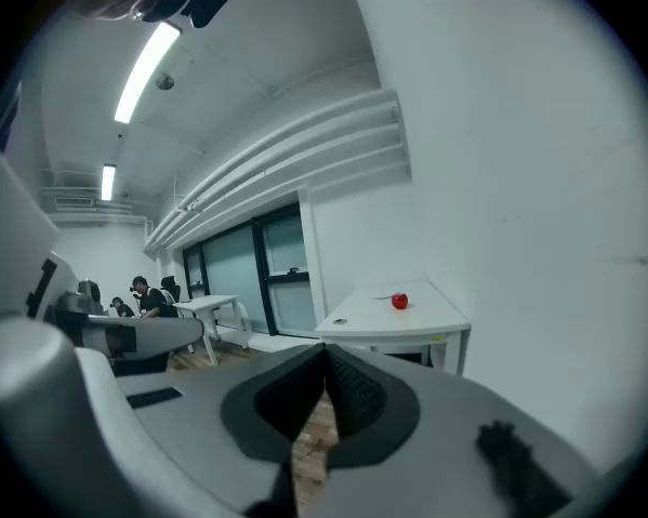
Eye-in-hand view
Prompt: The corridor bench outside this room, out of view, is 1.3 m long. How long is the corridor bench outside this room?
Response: The corridor bench is 1.3 m long.

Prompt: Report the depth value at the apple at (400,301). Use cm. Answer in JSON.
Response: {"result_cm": 71}

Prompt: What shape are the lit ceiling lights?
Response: Long, narrow rectangles

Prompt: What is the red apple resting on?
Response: A white table

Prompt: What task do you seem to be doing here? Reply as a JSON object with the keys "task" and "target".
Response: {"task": "approaching an object, possibly to pick it up", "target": "red apple"}

